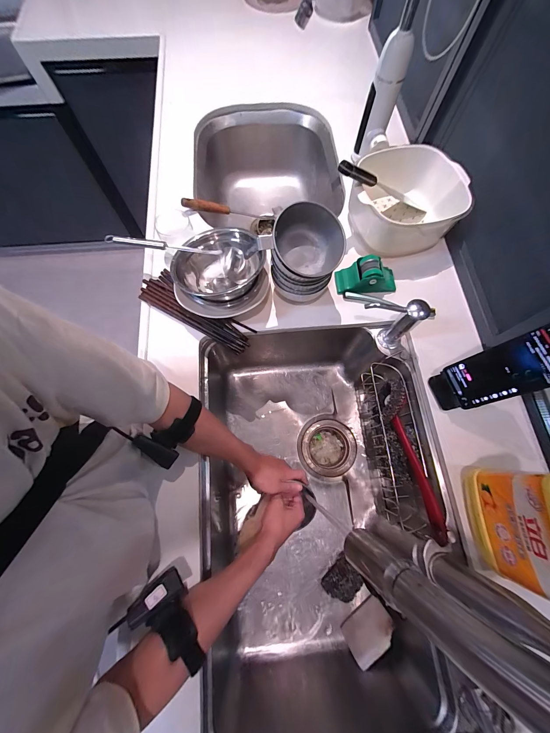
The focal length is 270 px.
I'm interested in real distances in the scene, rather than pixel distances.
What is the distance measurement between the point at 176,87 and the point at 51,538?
1.557m

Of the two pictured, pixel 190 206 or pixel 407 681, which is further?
pixel 190 206

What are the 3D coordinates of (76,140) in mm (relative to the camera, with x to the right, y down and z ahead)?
(-780, -890, 1073)

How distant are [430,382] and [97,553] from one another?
559 millimetres

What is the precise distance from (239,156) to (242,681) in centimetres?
131.5

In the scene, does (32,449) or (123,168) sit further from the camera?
(123,168)

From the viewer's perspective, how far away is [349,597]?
564mm

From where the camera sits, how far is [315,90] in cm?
99.8

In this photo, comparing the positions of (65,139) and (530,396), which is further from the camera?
(65,139)

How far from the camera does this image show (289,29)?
890 mm

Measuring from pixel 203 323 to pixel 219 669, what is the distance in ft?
2.188

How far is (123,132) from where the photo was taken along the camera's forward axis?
42.24 inches

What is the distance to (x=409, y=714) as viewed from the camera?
41.6 cm

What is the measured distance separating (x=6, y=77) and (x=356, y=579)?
5.762 ft

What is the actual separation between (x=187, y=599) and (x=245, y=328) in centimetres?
44.6

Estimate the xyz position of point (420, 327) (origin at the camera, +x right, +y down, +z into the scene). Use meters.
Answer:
(0.294, -0.079, 0.553)

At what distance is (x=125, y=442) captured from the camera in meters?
0.421

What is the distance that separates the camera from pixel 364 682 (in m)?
0.480

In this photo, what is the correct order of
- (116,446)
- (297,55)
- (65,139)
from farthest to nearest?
1. (65,139)
2. (297,55)
3. (116,446)

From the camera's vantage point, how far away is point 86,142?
1.078m

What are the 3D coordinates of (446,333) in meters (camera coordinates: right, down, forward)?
(0.350, -0.068, 0.554)

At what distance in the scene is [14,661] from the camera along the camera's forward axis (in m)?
0.181

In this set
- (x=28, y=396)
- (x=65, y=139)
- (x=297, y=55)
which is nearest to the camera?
(x=28, y=396)
